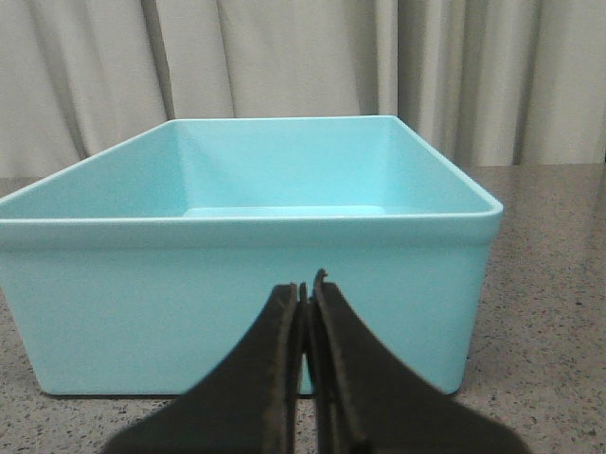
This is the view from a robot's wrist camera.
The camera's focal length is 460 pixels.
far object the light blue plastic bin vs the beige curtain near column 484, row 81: the beige curtain
